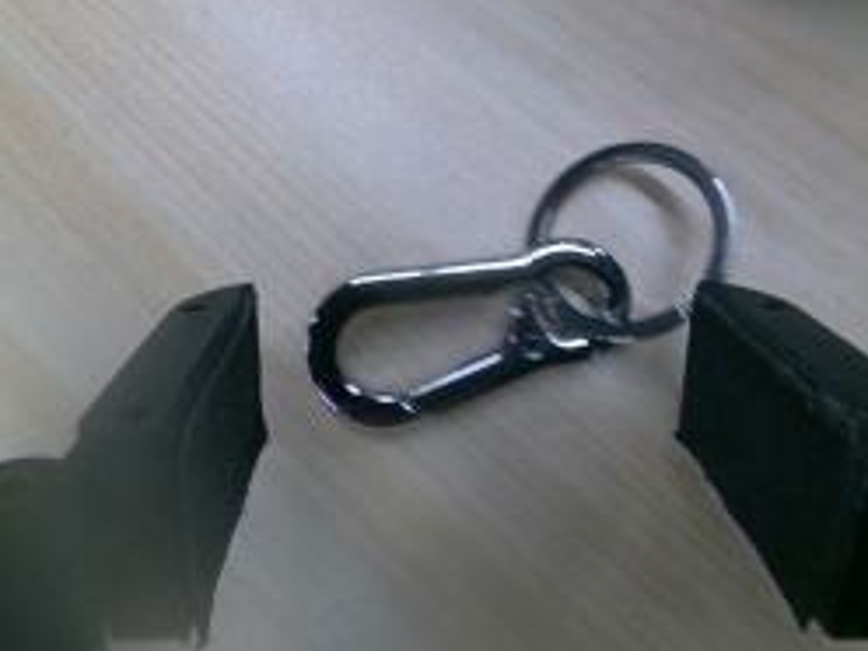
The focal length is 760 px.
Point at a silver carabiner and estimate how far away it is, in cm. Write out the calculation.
Pixel: (537, 344)
Endpoints: (309, 367), (628, 287)
Apparent span = sqrt((628 - 309)^2 + (367 - 287)^2) = 329 px
Actual span ≈ 5.1 cm
Depth = focal length * actual span / apparent span = 760 * 5.1 / 329 = 11.8 cm
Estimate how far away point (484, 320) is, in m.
0.12
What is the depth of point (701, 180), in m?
0.12
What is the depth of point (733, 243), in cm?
11.6
